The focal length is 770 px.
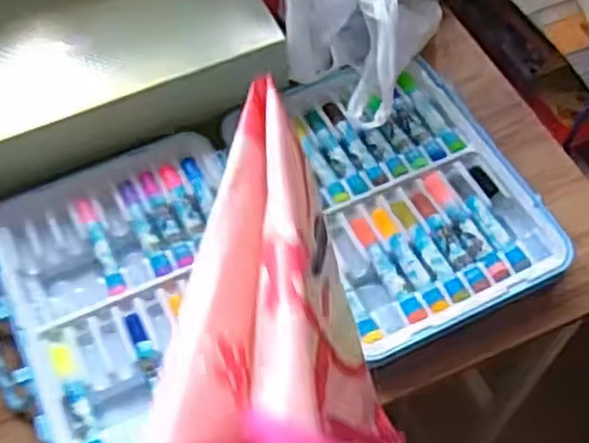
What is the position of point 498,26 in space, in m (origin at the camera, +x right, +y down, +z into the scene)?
(0.215, -0.205, 0.828)

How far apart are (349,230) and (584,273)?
184 millimetres

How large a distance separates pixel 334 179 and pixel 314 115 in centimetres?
6.8

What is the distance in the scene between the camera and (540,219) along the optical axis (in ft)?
1.94

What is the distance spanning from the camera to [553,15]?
762mm

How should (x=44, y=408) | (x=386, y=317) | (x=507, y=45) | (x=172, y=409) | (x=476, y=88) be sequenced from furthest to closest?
(x=507, y=45) → (x=476, y=88) → (x=386, y=317) → (x=44, y=408) → (x=172, y=409)

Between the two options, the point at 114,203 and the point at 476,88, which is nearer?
the point at 114,203

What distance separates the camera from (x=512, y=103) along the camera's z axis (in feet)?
2.23

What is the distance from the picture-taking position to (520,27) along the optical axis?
31.59 inches

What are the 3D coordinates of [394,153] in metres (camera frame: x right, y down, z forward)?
(0.079, -0.055, 0.623)

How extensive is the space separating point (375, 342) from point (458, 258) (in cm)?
9.3

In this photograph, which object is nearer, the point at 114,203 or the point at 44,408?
the point at 44,408

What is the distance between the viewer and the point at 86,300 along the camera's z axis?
0.56 meters

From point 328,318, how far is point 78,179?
0.33 metres

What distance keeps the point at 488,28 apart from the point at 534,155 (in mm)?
235

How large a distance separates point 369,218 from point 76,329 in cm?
23.3

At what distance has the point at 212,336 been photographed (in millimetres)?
257

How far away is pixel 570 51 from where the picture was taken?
2.414ft

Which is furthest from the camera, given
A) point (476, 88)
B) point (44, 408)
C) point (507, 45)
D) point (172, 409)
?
point (507, 45)

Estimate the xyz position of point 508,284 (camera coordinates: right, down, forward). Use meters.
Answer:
(0.153, 0.046, 0.559)

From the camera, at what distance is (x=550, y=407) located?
1.17 meters

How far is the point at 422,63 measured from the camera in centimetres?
68.1
